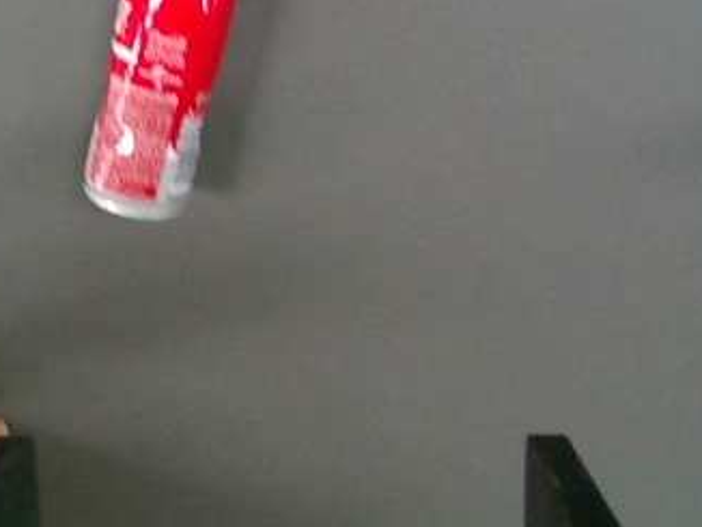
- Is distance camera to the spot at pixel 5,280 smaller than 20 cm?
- No.
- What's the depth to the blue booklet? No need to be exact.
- This image doesn't seem to have a blue booklet in it.
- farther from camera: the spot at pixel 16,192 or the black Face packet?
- This photo doesn't show any black Face packet.
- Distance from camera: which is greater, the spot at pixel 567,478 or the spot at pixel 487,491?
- The spot at pixel 487,491, by depth.
